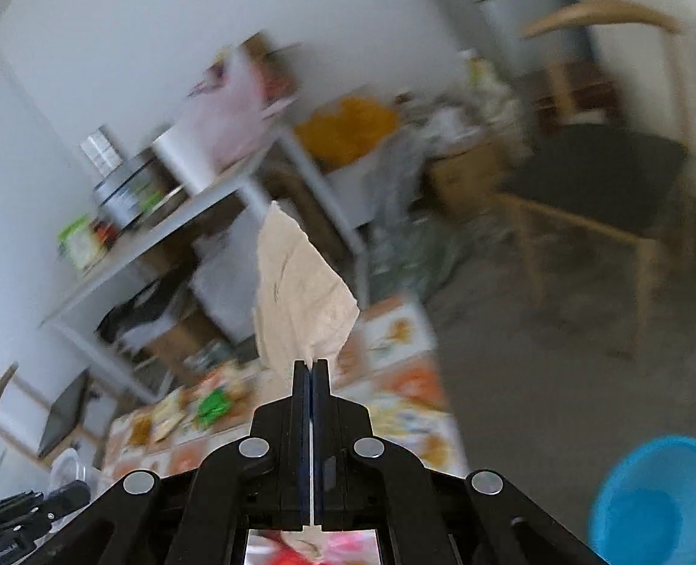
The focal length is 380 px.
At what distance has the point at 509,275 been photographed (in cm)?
111.5

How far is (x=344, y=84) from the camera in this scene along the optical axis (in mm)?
1743

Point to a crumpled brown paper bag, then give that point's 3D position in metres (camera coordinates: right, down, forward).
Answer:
(299,295), at (-0.017, 0.005, 0.136)

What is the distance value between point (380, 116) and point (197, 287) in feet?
3.550

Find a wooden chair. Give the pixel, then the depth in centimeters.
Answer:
(603, 181), 58.5 centimeters

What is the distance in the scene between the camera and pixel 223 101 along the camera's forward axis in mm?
788

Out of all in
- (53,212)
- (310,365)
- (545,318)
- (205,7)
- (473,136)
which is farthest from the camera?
(53,212)

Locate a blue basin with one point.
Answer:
(662, 508)

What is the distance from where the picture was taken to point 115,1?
4.546 ft

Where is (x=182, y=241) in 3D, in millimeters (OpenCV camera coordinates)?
(-935, -236, 1978)

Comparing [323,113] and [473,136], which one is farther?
[323,113]

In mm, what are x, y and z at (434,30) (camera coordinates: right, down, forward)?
(469, -1281, 1566)

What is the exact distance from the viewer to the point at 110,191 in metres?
0.982

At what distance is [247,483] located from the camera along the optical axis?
6.9 cm

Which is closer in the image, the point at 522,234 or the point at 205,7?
the point at 522,234

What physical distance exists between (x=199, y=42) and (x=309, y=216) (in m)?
1.185

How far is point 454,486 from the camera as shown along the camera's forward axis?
0.072m

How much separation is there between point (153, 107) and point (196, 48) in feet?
1.475

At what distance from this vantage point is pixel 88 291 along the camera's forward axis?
1076 mm

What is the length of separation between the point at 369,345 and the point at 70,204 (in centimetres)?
245.0
